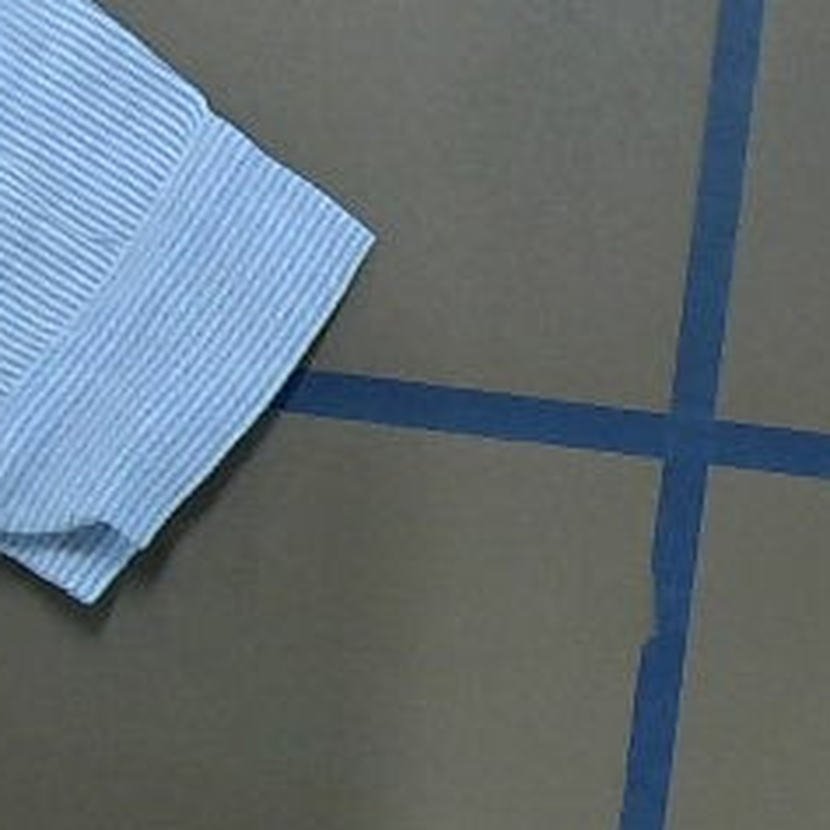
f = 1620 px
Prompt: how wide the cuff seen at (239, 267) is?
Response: 4.2 centimeters

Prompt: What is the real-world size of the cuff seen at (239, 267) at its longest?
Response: 10.2 centimeters

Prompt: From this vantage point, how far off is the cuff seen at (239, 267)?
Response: 35.1 centimeters

